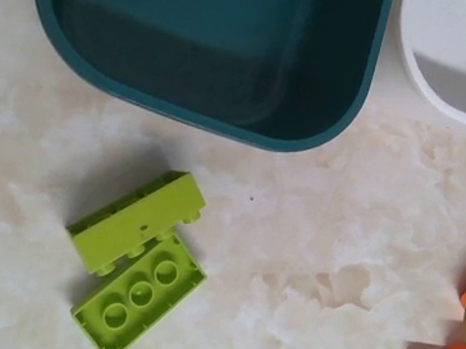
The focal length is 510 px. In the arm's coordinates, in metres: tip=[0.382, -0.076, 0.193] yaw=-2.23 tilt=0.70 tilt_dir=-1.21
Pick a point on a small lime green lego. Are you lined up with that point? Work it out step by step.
Small lime green lego: at (120, 228)
Where the gripper would land if it went straight down: (78, 218)
Offset right in the image ≈ 0.017 m
Offset up in the image ≈ -0.004 m
Image right, in the arm's axes = (cos(yaw), sin(yaw)) = (cos(-2.23), sin(-2.23)) = (-0.612, -0.790)
Image up, in the arm's axes = (-sin(yaw), cos(yaw)) = (0.790, -0.612)
Move = offset right × image right + offset up × image up = 0.017 × (-0.612, -0.790) + (-0.004) × (0.790, -0.612) = (-0.014, -0.011) m
Target = tip + move = (0.382, -0.076) + (-0.014, -0.011) = (0.368, -0.087) m
Length of the move = √((-0.014)² + (-0.011)²) = 0.018 m
Lined up (within 0.02 m)? 0.018 < 0.02, so yes
